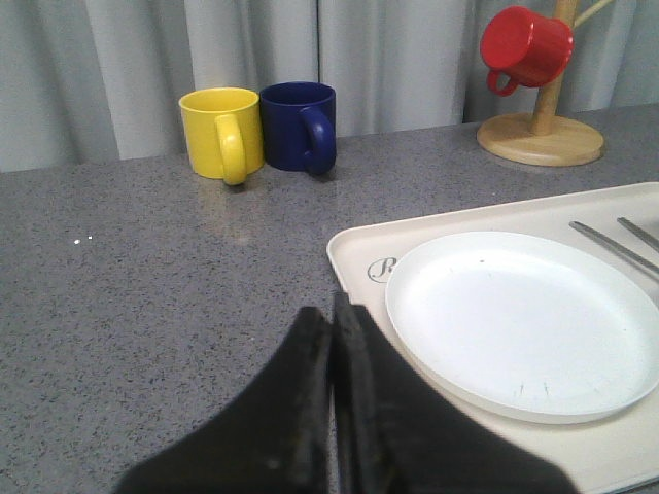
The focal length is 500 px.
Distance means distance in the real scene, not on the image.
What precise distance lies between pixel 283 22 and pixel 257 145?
149mm

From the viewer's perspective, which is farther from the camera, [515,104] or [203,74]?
[515,104]

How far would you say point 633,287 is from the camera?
0.370 meters

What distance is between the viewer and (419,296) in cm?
38.9

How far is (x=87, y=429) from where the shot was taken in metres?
0.299

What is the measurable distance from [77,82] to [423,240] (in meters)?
0.453

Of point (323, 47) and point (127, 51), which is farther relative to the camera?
point (323, 47)

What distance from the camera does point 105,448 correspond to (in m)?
0.289

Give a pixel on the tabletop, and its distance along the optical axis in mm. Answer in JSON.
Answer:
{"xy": [155, 279], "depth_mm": 418}

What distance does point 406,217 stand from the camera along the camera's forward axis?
19.49 inches

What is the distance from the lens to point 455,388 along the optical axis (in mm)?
309

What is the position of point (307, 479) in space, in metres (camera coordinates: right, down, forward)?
(-0.003, 0.030, 0.061)

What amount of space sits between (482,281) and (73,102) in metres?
0.520

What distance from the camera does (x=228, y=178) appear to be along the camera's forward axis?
1.742 ft

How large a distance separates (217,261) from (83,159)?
326mm

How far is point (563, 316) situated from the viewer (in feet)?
1.213

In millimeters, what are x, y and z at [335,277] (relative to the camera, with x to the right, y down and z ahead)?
(4, 44, 417)

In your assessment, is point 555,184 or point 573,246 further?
point 555,184
